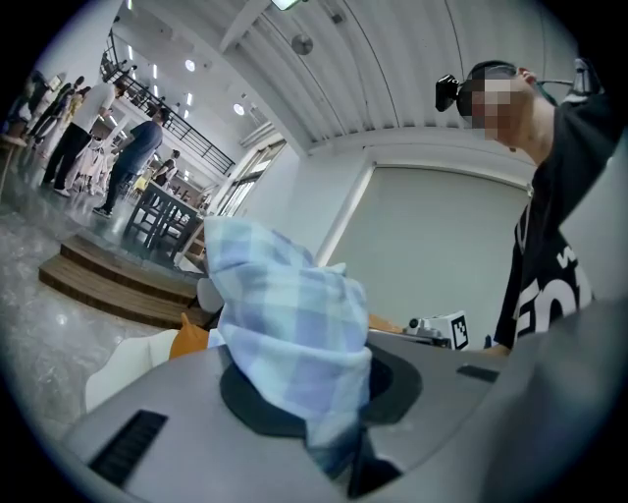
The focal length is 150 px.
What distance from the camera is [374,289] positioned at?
114.0 centimetres

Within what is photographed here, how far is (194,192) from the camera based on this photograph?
19.175 ft

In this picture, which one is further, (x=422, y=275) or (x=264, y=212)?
(x=264, y=212)

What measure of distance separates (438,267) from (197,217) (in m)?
2.684

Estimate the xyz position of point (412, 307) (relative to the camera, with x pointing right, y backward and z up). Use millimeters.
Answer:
(709, -945, -420)

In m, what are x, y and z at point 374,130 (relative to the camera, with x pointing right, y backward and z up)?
(0.721, -1.480, 1.518)

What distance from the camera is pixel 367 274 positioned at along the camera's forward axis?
3.996ft

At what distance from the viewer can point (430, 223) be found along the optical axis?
1107mm

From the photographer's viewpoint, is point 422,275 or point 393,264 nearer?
point 422,275

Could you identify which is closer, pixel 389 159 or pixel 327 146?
pixel 389 159

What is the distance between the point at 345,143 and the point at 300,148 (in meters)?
0.761

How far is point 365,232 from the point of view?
4.552 ft

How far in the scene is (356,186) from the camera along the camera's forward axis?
151.0cm

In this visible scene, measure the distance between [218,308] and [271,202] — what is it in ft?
5.500

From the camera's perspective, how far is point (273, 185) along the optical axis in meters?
2.420

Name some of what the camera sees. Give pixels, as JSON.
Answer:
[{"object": "checked cloth", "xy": [286, 323]}]

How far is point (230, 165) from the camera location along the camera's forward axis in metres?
5.873

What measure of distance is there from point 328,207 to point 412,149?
119.1 cm
